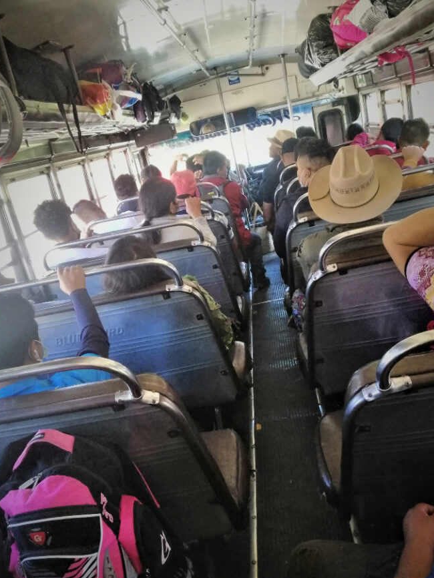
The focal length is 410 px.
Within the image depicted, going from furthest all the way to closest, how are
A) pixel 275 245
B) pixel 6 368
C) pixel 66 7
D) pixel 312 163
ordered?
pixel 275 245 > pixel 312 163 > pixel 66 7 > pixel 6 368

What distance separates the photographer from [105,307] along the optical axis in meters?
2.28

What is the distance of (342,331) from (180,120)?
414 inches

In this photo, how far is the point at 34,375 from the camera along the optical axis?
1283 millimetres

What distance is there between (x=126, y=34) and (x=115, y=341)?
3.32 m

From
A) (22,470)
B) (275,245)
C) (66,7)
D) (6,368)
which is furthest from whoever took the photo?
(275,245)

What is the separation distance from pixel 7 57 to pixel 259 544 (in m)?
3.31

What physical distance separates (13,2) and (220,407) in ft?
9.65

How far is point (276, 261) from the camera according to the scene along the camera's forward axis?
6.78 meters

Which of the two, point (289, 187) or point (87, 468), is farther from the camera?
point (289, 187)

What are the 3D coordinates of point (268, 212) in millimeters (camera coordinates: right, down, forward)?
(758, -1133, 6198)

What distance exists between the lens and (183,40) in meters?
5.20

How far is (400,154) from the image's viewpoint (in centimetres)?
415

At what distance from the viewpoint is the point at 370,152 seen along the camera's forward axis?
4.66 m

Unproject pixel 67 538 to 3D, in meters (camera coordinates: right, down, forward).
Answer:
(-0.39, 0.64, 1.05)

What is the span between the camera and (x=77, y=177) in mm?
6538

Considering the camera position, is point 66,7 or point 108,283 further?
point 66,7

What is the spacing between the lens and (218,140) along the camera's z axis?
1244 centimetres

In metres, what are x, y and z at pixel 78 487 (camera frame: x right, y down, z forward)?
(-0.37, 0.53, 1.10)

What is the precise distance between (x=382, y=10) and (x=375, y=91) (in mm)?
6021

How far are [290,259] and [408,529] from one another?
249cm

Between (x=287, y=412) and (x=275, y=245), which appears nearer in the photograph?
(x=287, y=412)

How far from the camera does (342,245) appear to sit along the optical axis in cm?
243
